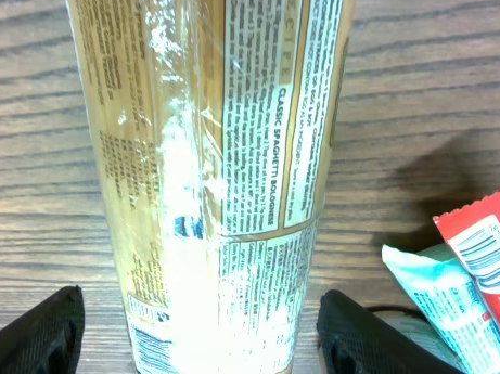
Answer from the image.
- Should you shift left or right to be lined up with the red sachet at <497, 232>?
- right
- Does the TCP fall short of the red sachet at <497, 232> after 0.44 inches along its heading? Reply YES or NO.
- YES
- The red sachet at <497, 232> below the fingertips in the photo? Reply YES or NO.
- NO
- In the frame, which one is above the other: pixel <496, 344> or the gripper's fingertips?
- the gripper's fingertips
